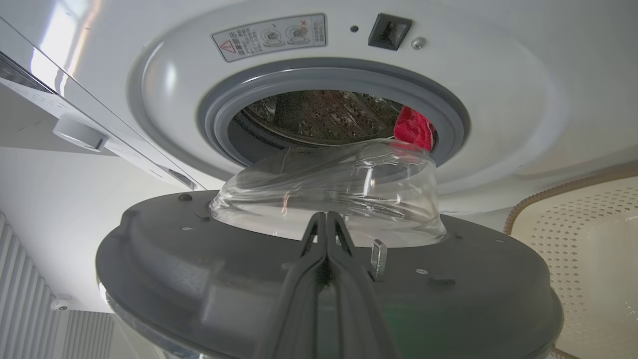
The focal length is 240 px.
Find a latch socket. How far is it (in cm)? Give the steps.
Location: (391, 31)
Edge pixels: (372, 28), (405, 36)
Size in the image = √((405 − 372)² + (36 − 28)²) = 34 px
True size ≈ 2.3 cm
Depth = focal length × true size ÷ size in the image = 240 × 2.3 ÷ 34 = 16.2 cm
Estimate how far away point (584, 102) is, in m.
0.195
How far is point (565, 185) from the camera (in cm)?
33.5
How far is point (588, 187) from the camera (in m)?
0.317
